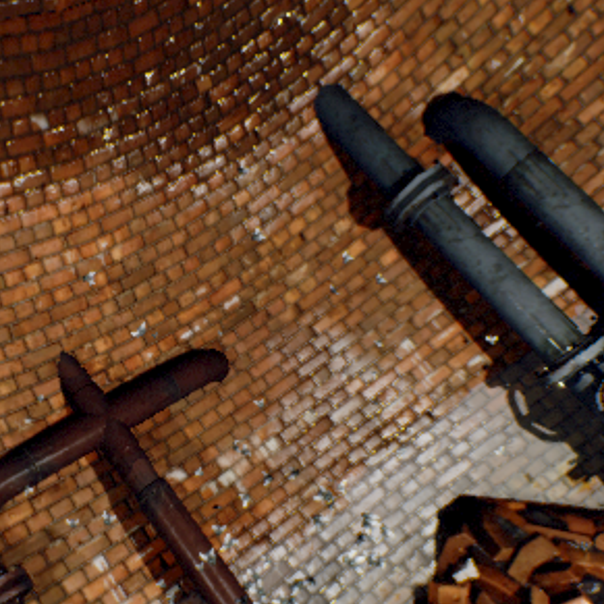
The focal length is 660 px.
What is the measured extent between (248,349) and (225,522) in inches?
45.4

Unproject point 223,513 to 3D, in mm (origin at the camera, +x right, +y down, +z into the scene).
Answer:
(-496, 1319, 4007)

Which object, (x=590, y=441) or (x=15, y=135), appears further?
(x=590, y=441)

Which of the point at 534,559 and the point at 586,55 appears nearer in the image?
the point at 534,559

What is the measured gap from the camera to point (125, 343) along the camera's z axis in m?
3.99

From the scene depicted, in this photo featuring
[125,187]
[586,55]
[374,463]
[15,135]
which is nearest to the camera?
[15,135]

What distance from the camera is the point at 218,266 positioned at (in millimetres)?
4401

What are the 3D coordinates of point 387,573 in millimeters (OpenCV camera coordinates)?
(509, 1725, 4248)

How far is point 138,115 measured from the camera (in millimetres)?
3749

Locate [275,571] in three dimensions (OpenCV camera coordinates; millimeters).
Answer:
(-175, 1655, 3976)

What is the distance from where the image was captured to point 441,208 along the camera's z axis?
4238 mm

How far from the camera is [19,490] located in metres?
3.18

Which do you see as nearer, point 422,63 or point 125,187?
point 125,187

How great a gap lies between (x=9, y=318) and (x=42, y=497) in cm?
100

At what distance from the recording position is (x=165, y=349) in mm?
4158

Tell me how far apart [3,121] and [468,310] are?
10.6ft

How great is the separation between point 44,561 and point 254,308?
6.98 ft

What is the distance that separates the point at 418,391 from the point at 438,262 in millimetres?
897

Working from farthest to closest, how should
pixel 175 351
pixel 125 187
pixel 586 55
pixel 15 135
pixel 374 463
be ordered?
pixel 586 55 > pixel 374 463 > pixel 175 351 > pixel 125 187 > pixel 15 135

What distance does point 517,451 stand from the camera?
4.68 m

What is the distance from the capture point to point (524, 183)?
14.1 feet

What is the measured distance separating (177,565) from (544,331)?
2.45m

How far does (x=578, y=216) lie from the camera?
4.21 meters
